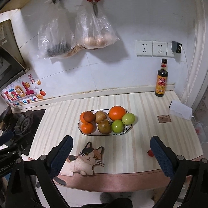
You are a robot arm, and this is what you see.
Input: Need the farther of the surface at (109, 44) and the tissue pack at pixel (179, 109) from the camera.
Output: The tissue pack at pixel (179, 109) is further away.
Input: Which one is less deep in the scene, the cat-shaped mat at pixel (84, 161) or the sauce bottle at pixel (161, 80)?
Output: Looks like the cat-shaped mat.
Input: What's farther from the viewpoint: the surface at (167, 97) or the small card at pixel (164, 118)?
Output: It's the surface at (167, 97).
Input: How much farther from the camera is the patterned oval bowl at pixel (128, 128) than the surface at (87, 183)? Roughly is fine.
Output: Estimated 0.12 meters.
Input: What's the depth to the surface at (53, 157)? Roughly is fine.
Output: Its depth is about 0.07 meters.
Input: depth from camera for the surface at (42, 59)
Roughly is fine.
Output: Estimated at 0.48 meters.
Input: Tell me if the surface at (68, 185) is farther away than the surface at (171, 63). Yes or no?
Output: No
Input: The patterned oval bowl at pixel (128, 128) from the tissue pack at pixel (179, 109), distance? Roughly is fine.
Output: Around 0.32 meters.
